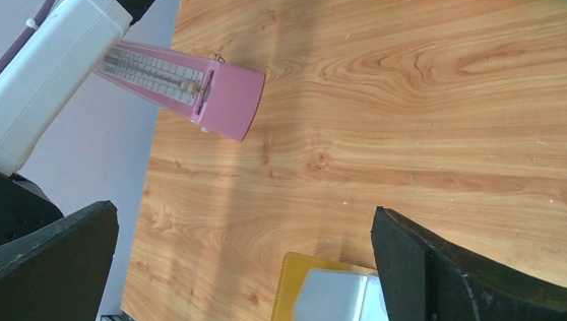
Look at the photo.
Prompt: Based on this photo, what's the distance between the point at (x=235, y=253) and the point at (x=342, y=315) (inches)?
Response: 7.7in

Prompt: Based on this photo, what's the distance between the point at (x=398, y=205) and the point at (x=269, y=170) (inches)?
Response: 7.0in

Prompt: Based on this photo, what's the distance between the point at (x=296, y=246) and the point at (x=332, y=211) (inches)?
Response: 2.3in

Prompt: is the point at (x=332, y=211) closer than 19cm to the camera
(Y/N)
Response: N

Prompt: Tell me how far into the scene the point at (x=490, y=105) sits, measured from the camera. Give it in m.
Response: 0.337m

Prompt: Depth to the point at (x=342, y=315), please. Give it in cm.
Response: 37.0cm

